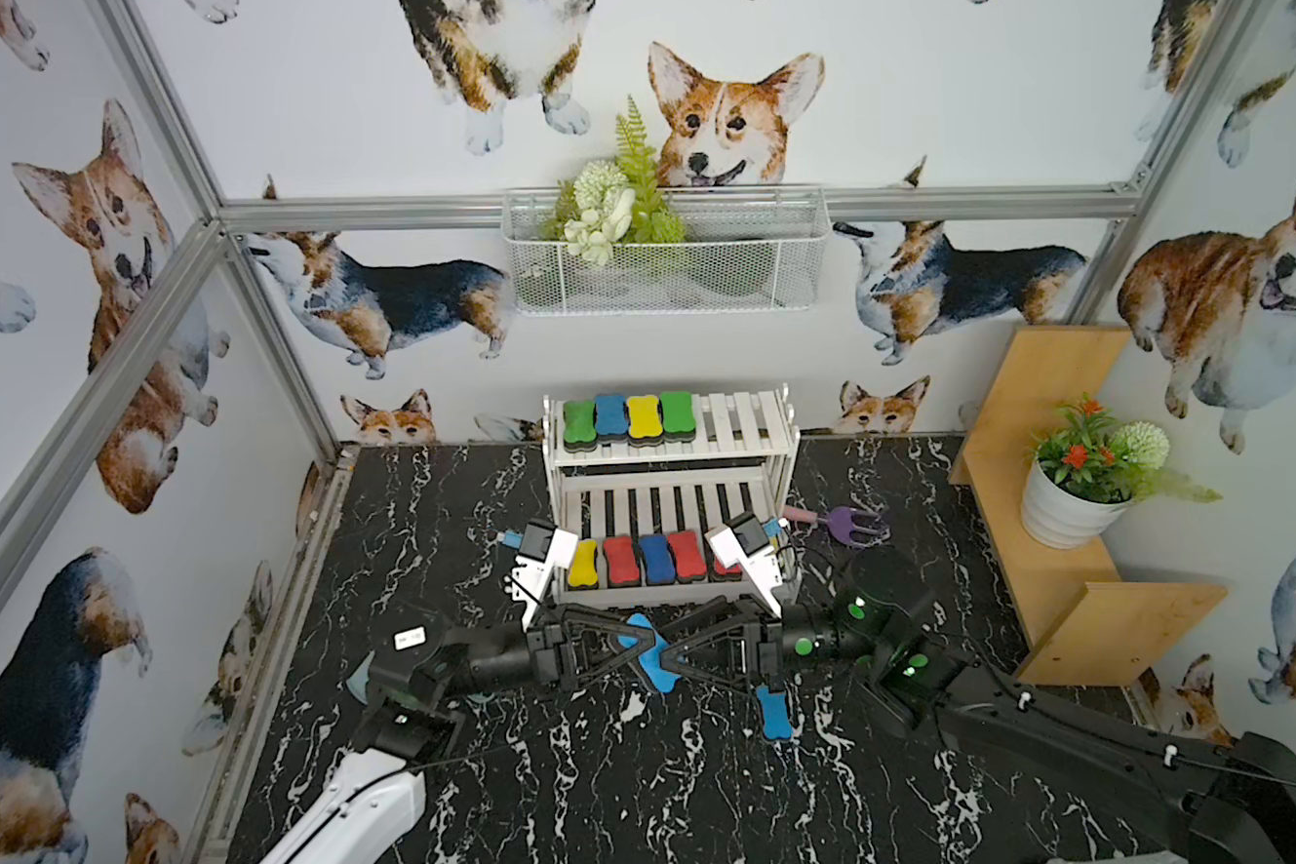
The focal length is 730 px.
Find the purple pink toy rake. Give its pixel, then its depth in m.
(846, 522), 1.131 m
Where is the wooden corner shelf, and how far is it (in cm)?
(1080, 624), 83.1 cm
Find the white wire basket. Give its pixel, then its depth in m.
(734, 236), 0.955 m
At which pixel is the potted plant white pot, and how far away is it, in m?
(1088, 467), 0.902 m
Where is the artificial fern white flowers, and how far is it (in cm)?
(607, 206), 80.4 cm
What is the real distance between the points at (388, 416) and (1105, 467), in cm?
106.3
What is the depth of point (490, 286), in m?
1.055
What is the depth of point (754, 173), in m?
0.939
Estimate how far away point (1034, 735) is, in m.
0.528
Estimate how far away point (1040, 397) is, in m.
1.037
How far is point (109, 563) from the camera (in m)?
0.750
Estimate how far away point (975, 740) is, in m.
0.569
